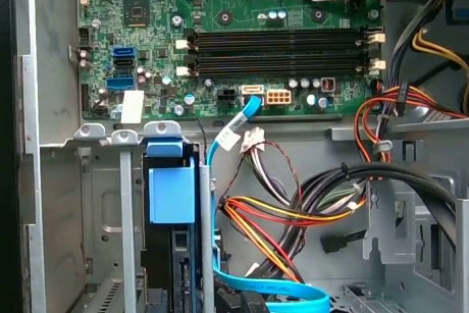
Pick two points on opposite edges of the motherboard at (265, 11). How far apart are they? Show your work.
Real span ≈ 24.2 cm
Endpoints: (79, 11), (380, 11)
Span in the image = 380 - 79 = 301 px
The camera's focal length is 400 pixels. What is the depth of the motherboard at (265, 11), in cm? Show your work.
Depth = focal length * real span / span in the image = 400 * 24.2 / 301 = 32.2 cm
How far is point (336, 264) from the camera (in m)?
0.341
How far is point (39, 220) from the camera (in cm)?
18.2
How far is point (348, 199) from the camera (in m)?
0.310
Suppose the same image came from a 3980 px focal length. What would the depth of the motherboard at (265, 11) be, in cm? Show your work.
Depth = focal length * real span / span in the image = 3980 * 24.2 / 301 = 320.0 cm
